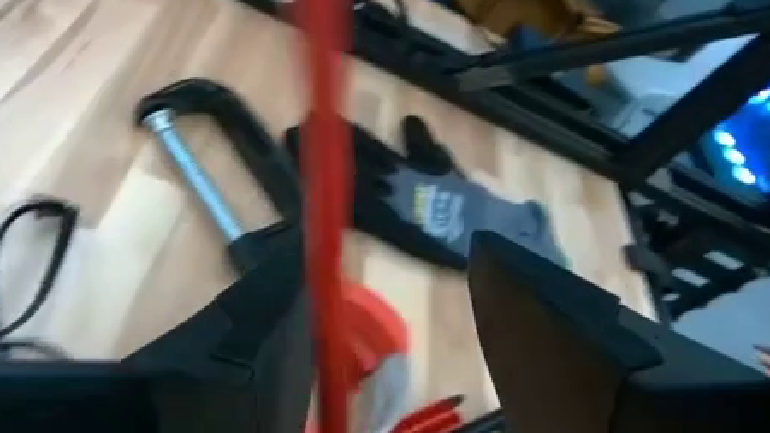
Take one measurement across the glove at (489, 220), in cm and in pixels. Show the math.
Physical size ~ 18.6 cm
Opposite edges: (355, 157), (563, 256)
Size in the image = sqrt((563 - 355)**2 + (256 - 157)**2) = 230 px
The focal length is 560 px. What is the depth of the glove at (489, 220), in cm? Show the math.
Distance = focal length * physical size / size in the image = 560 * 18.6 / 230 = 45.3 cm
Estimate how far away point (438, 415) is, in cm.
31.3
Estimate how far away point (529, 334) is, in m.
0.076
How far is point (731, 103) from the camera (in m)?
0.505
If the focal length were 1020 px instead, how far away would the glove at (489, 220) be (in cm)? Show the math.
Distance = focal length * physical size / size in the image = 1020 * 18.6 / 230 = 82.5 cm
